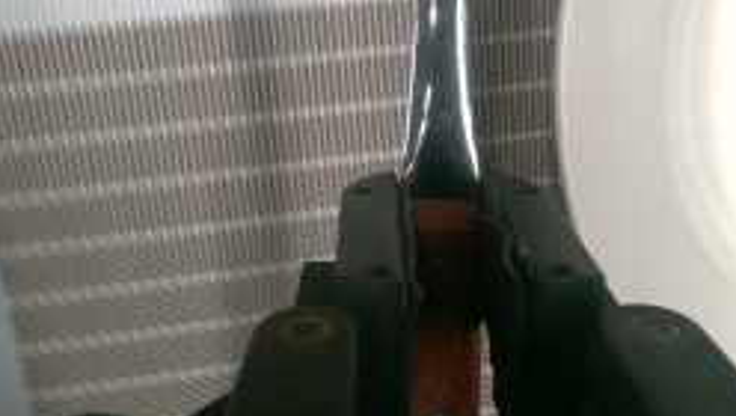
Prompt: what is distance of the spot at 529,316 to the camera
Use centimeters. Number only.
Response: 7.5

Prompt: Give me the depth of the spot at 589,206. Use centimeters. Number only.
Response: 13.9

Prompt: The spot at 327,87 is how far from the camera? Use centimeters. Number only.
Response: 16.1

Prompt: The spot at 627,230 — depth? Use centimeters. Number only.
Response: 14.4

